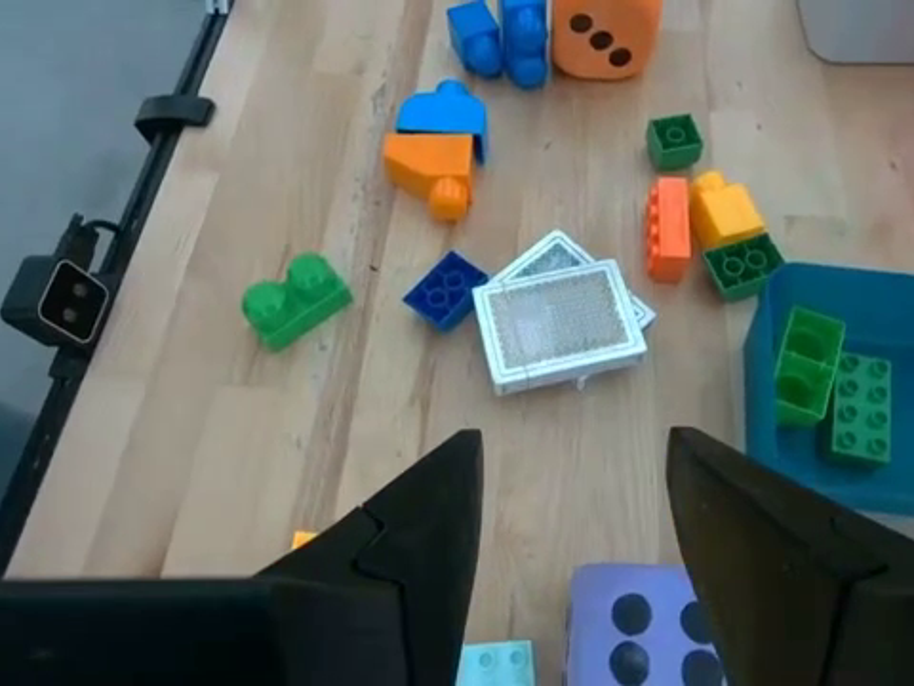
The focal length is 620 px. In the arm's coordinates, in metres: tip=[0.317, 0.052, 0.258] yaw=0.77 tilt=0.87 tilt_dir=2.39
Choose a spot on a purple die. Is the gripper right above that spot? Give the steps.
Purple die: pixel (642, 620)
Where the gripper would land: (561, 612)
Error right in the image ≈ 0.033 m
Error up in the image ≈ -0.011 m
Image right, in the arm's axes = (cos(yaw), sin(yaw)) = (cos(0.77), sin(0.77)) = (0.718, 0.696)
Image up, in the arm's axes = (-sin(yaw), cos(yaw)) = (-0.696, 0.718)
Move = error right × image right + error up × image up = 0.033 × (0.718, 0.696) + (-0.011) × (-0.696, 0.718) = (0.031, 0.015) m
New position = tip + move = (0.317, 0.052) + (0.031, 0.015) = (0.348, 0.067) m
Length of the move = √(0.031² + 0.015²) = 0.034 m
Lined up (within 0.02 m)? 0.034 ≥ 0.02, so no
